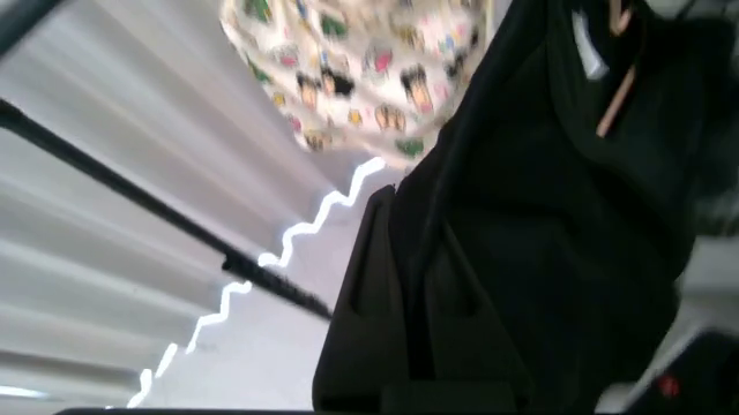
What's the camera's distance to pixel column 252, row 384? Report lengths in feet.
4.4ft
How much more distant than pixel column 415, row 43 is pixel column 27, row 183? Report lengths in feet.
1.6ft
Nearer to camera: pixel column 60, row 323, or pixel column 32, row 240?
Pixel column 32, row 240
How far from the camera would you say pixel column 144, row 265 is? Report lengths in feet.
4.1ft
I'd like to know the distance between pixel column 366, row 173 and pixel column 60, row 323. Report lengths in feet.
3.9ft
Is pixel column 366, row 173 less than 9ft away from where the picture was taken?
Yep
What's the spatial distance between pixel column 27, row 183 and pixel column 415, row 43? Report lengths in feet.
3.5ft
